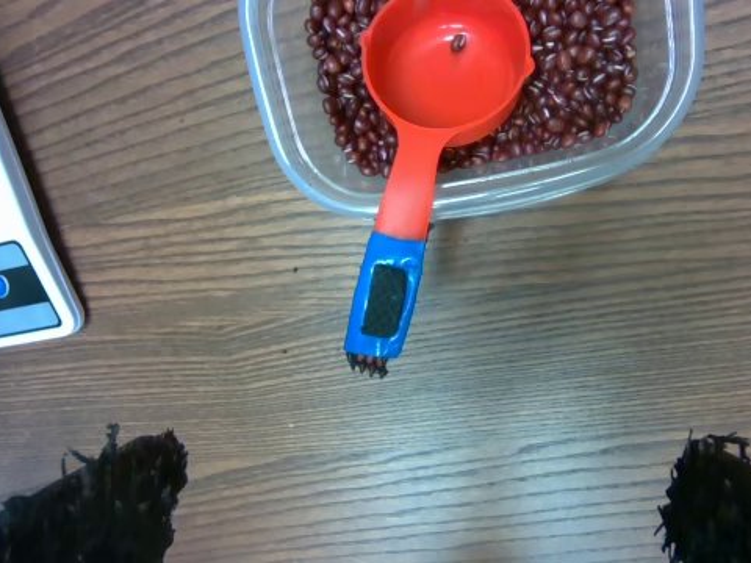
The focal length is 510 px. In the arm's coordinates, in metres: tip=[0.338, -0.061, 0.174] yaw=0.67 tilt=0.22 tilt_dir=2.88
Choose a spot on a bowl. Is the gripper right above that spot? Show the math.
Bowl: at (501, 186)
Going straight down, the gripper lands at: (479, 259)
Offset right in the image ≈ 0.011 m
Offset up in the image ≈ 0.043 m
Image right, in the arm's axes = (cos(yaw), sin(yaw)) = (cos(0.67), sin(0.67)) = (0.784, 0.621)
Image up, in the arm's axes = (-sin(yaw), cos(yaw)) = (-0.621, 0.784)
Move = offset right × image right + offset up × image up = 0.011 × (0.784, 0.621) + 0.043 × (-0.621, 0.784) = (-0.018, 0.041) m
New position = tip + move = (0.338, -0.061) + (-0.018, 0.041) = (0.320, -0.020) m
Distance to move = √((-0.018)² + 0.041²) = 0.045 m
Lined up (within 0.02 m)? 0.045 ≥ 0.02, so no
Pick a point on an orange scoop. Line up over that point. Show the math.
Orange scoop: at (448, 63)
Going straight down, the gripper lands at: (479, 259)
Offset right in the image ≈ -0.012 m
Offset up in the image ≈ 0.090 m
Image right, in the arm's axes = (cos(yaw), sin(yaw)) = (cos(0.67), sin(0.67)) = (0.784, 0.621)
Image up, in the arm's axes = (-sin(yaw), cos(yaw)) = (-0.621, 0.784)
Move = offset right × image right + offset up × image up = -0.012 × (0.784, 0.621) + 0.090 × (-0.621, 0.784) = (-0.065, 0.063) m
New position = tip + move = (0.338, -0.061) + (-0.065, 0.063) = (0.273, 0.002) m
Distance to move = √((-0.065)² + 0.063²) = 0.091 m
Lined up already (within 0.02 m)? 0.091 ≥ 0.02, so no
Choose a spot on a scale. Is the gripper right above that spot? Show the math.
Scale: at (7, 302)
Going straight down, the gripper lands at: (479, 259)
Offset right in the image ≈ -0.282 m
Offset up in the image ≈ -0.033 m
Image right, in the arm's axes = (cos(yaw), sin(yaw)) = (cos(0.67), sin(0.67)) = (0.784, 0.621)
Image up, in the arm's axes = (-sin(yaw), cos(yaw)) = (-0.621, 0.784)
Move = offset right × image right + offset up × image up = -0.282 × (0.784, 0.621) + (-0.033) × (-0.621, 0.784) = (-0.201, -0.201) m
New position = tip + move = (0.338, -0.061) + (-0.201, -0.201) = (0.137, -0.262) m
Distance to move = √((-0.201)² + (-0.201)²) = 0.284 m
Lined up (within 0.02 m)? 0.284 ≥ 0.02, so no
